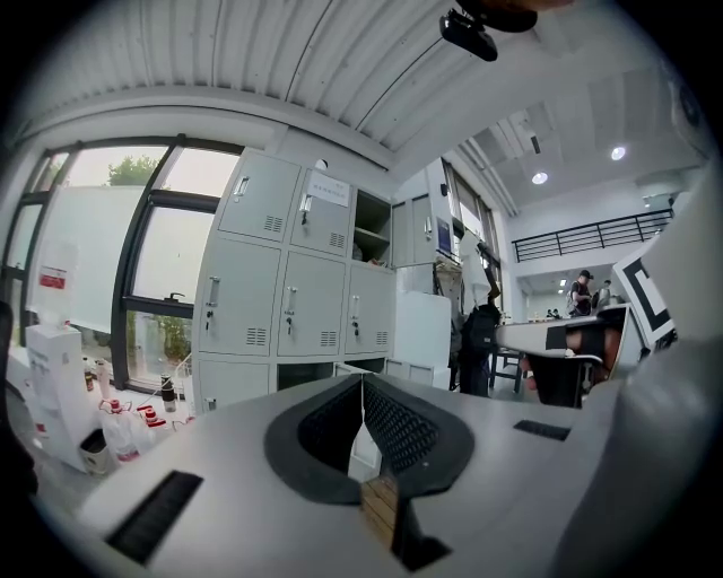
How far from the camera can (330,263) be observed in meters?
0.76

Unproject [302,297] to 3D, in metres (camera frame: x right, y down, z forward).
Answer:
(-0.236, 0.027, 0.676)

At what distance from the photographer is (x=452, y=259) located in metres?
1.83

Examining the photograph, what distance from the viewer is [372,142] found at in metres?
1.48

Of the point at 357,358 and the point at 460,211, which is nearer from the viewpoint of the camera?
the point at 357,358

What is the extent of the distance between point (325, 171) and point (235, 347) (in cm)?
92.4

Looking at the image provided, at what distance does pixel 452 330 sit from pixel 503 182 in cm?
561.6

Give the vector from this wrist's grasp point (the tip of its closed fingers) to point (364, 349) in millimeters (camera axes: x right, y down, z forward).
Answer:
(13, 233, 695)

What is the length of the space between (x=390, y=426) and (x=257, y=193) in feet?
2.79

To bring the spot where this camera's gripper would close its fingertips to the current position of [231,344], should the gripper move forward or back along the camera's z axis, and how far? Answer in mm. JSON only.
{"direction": "forward", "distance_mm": 408}

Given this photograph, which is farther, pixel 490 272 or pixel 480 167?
pixel 480 167

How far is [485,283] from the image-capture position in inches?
48.59

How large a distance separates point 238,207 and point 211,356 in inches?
22.95

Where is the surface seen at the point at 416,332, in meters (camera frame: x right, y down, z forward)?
(0.319, 0.237, 0.927)

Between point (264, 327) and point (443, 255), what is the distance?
1.77 metres

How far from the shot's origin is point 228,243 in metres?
0.54

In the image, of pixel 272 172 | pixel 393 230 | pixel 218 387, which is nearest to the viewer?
pixel 218 387

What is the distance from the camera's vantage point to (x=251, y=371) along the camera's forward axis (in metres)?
0.54

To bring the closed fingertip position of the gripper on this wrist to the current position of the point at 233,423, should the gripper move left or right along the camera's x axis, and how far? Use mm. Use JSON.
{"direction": "left", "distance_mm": 58}

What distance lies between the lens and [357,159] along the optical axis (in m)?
1.52

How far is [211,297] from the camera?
0.50 metres

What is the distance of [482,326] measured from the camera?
1.27 metres

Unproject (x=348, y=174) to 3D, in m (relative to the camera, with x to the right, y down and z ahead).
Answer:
(-0.110, -1.120, 1.448)

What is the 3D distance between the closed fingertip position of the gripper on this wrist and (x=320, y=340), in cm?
63.4

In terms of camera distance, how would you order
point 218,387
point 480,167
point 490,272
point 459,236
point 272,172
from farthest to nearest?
point 480,167 > point 459,236 > point 490,272 > point 272,172 > point 218,387

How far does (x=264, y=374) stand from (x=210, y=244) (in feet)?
1.75

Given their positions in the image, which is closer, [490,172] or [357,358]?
[357,358]
